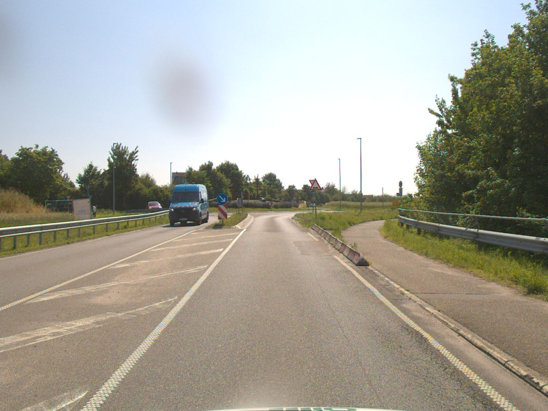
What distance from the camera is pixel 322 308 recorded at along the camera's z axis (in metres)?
7.97

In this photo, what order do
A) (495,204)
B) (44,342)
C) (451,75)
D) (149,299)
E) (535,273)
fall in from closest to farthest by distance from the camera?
1. (44,342)
2. (149,299)
3. (535,273)
4. (495,204)
5. (451,75)

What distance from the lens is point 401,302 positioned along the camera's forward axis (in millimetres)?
8452

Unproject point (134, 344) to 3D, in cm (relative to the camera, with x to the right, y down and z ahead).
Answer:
(-147, 139, 587)

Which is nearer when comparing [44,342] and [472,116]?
[44,342]

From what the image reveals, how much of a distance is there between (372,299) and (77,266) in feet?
24.9

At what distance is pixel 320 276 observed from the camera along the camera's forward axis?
11.4m

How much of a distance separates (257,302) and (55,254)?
10387 mm

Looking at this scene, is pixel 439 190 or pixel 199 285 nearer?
pixel 199 285

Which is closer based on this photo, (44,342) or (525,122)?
(44,342)

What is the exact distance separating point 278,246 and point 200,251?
9.51 feet

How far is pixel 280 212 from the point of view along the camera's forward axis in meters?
66.8

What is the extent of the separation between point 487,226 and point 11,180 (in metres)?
60.0

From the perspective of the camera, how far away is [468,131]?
24337 mm

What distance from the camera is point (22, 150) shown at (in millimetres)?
62086

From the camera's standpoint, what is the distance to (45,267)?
12.8m

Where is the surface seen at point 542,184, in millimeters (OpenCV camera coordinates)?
(6861, -519, 14041)

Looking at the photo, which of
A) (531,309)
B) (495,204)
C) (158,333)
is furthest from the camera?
(495,204)

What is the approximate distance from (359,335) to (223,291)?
350 centimetres

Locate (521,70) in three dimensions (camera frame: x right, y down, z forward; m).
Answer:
(6.84, -3.55, 15.13)

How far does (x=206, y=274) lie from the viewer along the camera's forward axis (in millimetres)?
11402

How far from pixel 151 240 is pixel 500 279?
14296 mm

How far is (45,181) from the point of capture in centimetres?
6290
